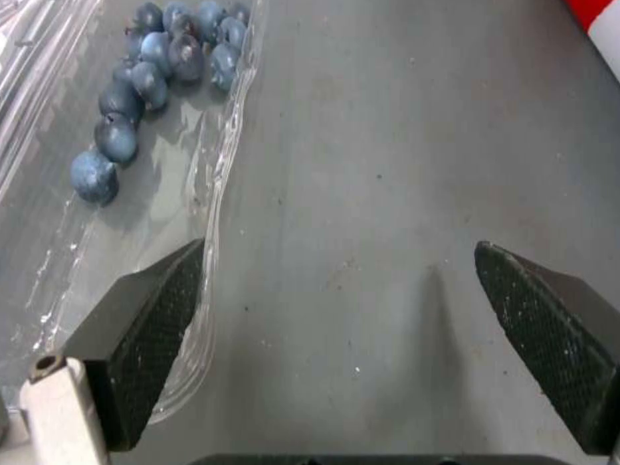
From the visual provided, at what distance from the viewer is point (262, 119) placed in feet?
0.609

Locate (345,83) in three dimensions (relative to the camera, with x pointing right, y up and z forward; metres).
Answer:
(0.022, 0.068, 0.197)

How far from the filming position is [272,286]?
14.2 cm

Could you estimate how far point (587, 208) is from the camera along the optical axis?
15.2 cm

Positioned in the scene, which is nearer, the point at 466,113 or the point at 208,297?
the point at 208,297

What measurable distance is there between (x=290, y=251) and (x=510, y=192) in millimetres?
111

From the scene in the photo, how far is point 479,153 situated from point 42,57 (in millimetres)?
277

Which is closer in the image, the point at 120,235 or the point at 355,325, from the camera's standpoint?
the point at 355,325

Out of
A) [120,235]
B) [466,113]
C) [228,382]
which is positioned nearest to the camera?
[228,382]

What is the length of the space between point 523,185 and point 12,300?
24.3 centimetres

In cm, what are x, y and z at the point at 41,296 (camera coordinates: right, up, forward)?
(-12.0, -2.1, 14.3)

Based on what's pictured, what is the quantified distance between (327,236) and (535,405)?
0.313 ft

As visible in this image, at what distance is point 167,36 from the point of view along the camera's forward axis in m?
0.183

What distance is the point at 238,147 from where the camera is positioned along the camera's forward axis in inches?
7.00

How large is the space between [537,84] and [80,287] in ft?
0.849

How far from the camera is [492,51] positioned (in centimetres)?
20.5

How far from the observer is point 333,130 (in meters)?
0.180

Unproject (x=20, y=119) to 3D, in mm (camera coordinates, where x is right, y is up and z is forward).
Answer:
(-171, 50, 190)

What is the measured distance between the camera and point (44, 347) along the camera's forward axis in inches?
5.25

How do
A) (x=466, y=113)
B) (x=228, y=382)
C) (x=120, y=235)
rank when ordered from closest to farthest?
(x=228, y=382)
(x=120, y=235)
(x=466, y=113)

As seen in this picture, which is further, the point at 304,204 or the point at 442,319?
the point at 304,204

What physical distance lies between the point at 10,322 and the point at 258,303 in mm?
107

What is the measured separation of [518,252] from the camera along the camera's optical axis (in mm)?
144
